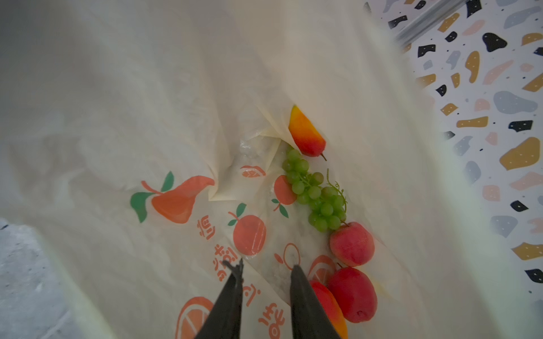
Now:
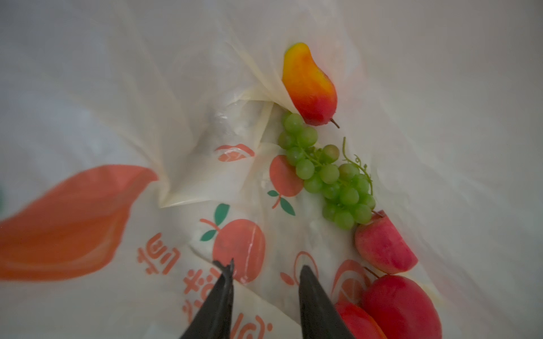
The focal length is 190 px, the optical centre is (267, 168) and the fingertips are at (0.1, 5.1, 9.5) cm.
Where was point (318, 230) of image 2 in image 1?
[302, 230]
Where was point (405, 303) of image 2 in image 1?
[356, 287]
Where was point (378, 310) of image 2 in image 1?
[337, 290]
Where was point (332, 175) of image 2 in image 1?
[316, 193]
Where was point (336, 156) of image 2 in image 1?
[321, 180]
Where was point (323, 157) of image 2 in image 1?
[312, 180]
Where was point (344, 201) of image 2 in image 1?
[322, 212]
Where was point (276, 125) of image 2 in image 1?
[282, 154]
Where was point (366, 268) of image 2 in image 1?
[335, 262]
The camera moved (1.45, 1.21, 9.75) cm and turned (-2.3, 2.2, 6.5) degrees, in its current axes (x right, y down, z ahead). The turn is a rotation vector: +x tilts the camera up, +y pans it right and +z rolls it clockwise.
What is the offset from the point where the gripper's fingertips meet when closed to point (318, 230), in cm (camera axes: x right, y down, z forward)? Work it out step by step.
Same point in image 1: (302, 230)
Lens distortion: small, but non-square pixels can throw off triangulation
Estimated depth: about 19.8 cm
Right of the camera: about 5.3 cm
Down from the camera: about 6.0 cm
Offset = (right, down, depth) - fingertips = (5.3, 6.0, 19.8) - (0.1, 5.1, 9.5) = (5.2, 0.9, 10.3) cm
If I closed now, would that point be between the fingertips? no
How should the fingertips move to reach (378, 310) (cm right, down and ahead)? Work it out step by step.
Same point in image 1: (337, 290)
Lens distortion: small, but non-square pixels can throw off triangulation
Estimated depth: about 17.6 cm
Right of the camera: about 10.3 cm
Down from the camera: about 12.3 cm
Offset = (right, down, depth) - fingertips = (10.3, 12.3, 17.6) - (0.1, 5.1, 9.5) = (10.2, 7.2, 8.1) cm
If I closed now, would that point be between the fingertips? no
